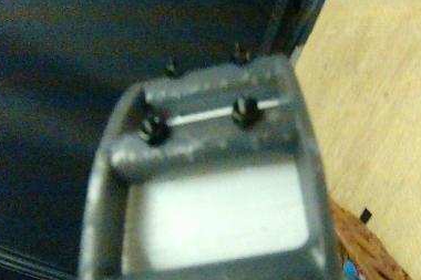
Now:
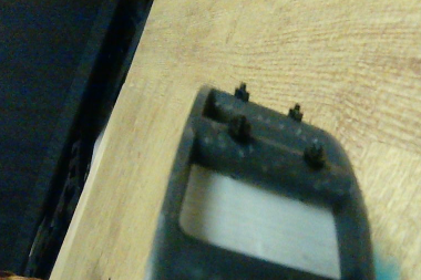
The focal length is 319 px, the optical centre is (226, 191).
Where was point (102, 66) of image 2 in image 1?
[288, 14]
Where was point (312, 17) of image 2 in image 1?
out of view
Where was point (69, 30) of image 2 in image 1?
out of view
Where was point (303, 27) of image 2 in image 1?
out of view
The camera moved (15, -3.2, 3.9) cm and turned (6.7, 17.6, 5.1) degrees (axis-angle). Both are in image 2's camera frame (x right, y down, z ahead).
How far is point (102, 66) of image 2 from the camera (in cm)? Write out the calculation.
Match in image 1: (288, 14)
Lens distortion: small
With the camera's turn undone = (288, 14) rotated by (-6.7, -17.6, -5.1) degrees = (175, 61)
Disparity in x = 175 - 102 = 73 px
Pixels from centre = 175 - 226 = -51 px
Depth = (focal length * move right - pixels from centre * move ahead) / disparity = (319 * 15 - (-51) * 3.9) / 73 = (4785 - (-198.9)) / 73 = 4983.9 / 73 = 68.3 cm
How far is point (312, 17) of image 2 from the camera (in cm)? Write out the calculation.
Match in image 1: out of view, so can't triangulate
Depth by eye: about 15.8 cm
